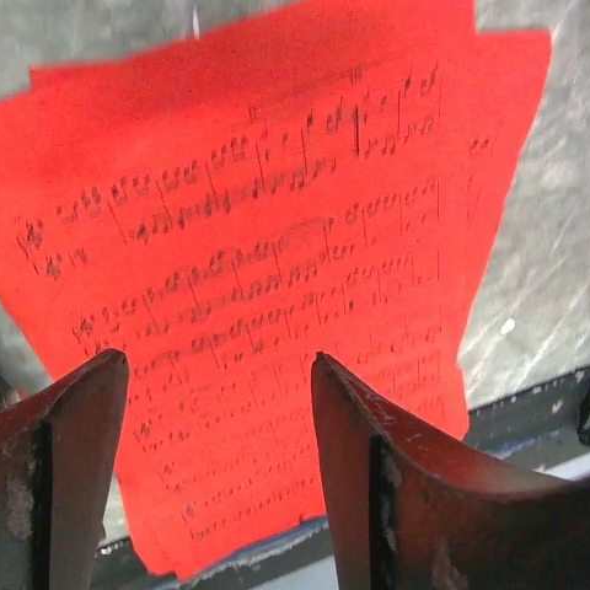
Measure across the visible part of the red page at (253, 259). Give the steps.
Physical span ≈ 20.0 cm
Edges: (43, 357), (450, 169)
Apparent span = √((450 − 43)² + (357 − 169)²) = 448 px
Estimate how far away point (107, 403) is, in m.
0.126
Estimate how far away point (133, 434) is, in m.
0.273
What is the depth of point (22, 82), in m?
0.168
